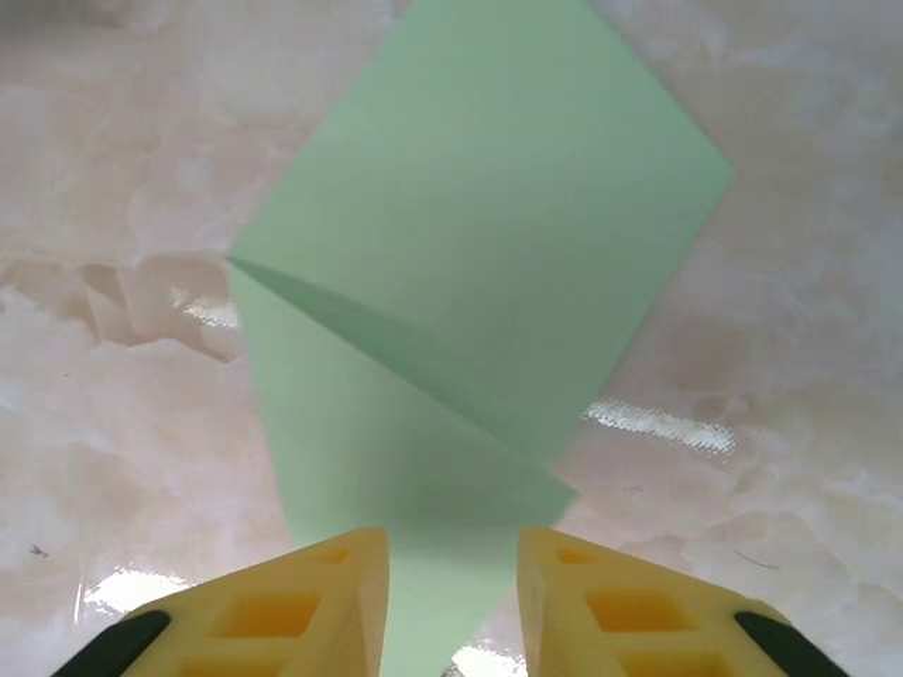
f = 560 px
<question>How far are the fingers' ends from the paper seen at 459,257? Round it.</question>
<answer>0.08 m</answer>
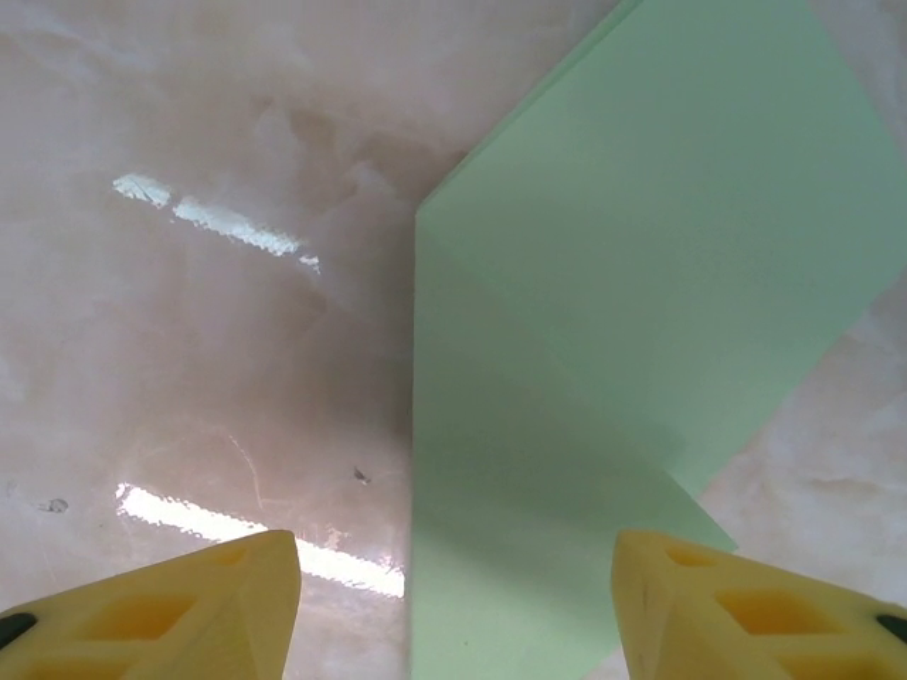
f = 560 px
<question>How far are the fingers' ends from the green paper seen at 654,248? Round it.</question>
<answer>0.06 m</answer>
